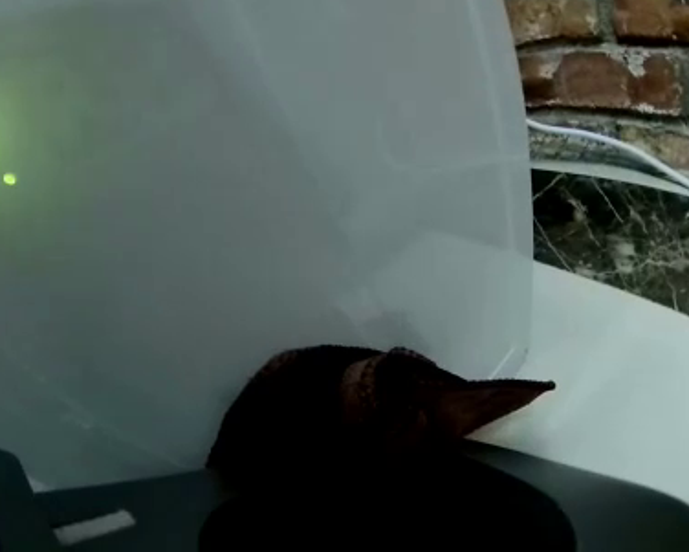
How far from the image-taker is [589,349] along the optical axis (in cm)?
18.6

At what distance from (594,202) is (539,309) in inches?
4.78

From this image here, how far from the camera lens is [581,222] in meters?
0.209

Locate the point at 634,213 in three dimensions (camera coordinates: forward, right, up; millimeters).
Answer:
(158, 244, 61)

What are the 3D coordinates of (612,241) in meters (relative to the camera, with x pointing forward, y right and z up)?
(0.188, 0.250, 0.039)

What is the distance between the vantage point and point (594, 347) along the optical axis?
0.183 metres

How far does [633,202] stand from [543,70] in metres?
0.141

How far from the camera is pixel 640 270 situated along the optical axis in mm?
172

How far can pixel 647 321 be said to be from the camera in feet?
0.537

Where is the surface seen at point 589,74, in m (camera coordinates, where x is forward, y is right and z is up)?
(0.145, 0.188, 0.172)

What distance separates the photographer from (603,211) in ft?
0.604

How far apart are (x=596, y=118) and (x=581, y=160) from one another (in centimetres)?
4.2

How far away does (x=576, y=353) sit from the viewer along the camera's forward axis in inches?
7.52

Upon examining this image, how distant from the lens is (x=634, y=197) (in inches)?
5.99

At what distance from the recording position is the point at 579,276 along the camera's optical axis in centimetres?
24.0
